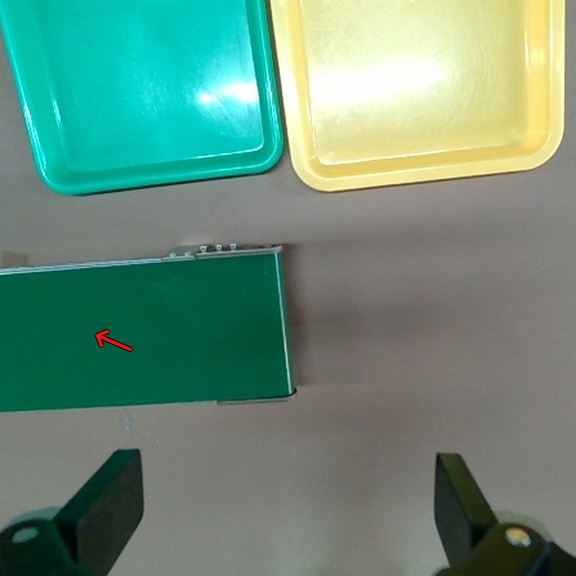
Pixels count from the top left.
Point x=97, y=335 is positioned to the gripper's left.
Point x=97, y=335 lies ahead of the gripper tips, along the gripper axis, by 33.6 centimeters.
